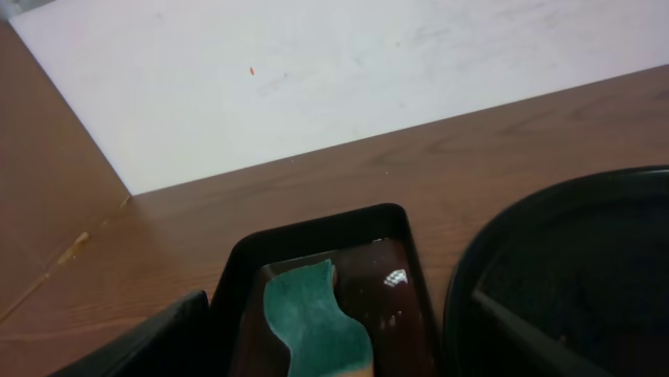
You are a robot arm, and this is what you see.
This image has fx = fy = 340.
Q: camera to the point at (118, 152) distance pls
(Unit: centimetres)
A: 65 cm
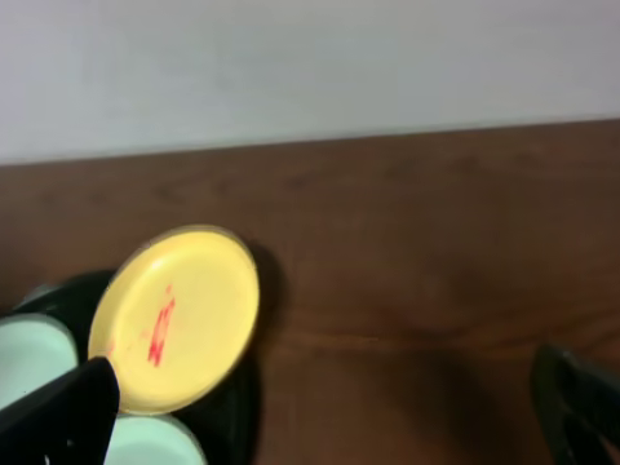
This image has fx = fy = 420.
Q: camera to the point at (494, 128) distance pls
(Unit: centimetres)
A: 60 cm
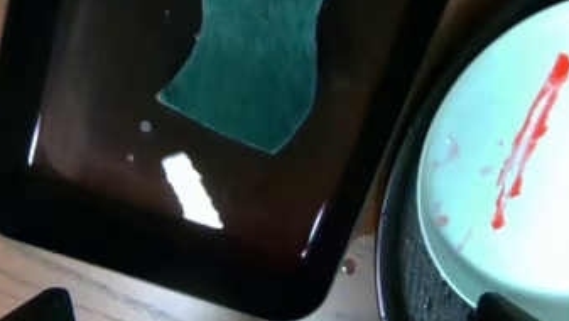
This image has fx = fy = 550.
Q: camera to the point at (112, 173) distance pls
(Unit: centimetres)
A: 31 cm
